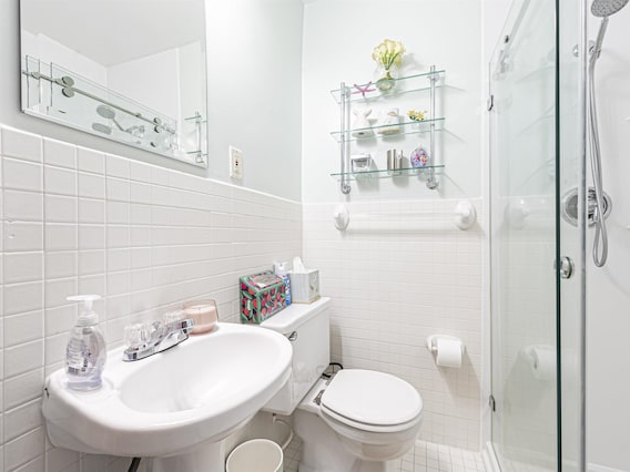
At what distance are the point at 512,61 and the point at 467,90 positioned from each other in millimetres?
302

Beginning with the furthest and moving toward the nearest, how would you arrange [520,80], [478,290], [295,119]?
[295,119] > [478,290] > [520,80]

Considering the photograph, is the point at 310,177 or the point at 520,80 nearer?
the point at 520,80

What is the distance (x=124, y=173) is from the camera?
721mm

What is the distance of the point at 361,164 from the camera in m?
1.51

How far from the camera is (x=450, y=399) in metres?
1.38

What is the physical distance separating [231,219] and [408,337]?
3.51 feet

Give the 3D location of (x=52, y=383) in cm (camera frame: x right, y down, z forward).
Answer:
(-49, 28, 55)

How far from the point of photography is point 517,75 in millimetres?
1028

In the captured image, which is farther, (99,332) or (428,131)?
(428,131)

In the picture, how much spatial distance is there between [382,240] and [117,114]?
1.21m

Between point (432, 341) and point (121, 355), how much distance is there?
4.13 ft

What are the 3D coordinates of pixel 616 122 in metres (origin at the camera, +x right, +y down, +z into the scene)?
(1.25, -0.47, 1.11)

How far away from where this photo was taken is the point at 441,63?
1.40 metres

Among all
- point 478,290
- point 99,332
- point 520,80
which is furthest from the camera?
point 478,290

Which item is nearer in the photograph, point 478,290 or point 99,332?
point 99,332

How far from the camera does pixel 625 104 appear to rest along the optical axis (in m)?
1.08

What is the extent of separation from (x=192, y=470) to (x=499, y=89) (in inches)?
66.2

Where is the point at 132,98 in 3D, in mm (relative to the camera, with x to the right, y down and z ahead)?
(-489, -373, 780)

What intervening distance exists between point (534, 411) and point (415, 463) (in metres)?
0.70

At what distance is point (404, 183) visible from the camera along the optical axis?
1.48 m

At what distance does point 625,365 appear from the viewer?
43.5 inches

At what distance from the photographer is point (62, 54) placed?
633 mm
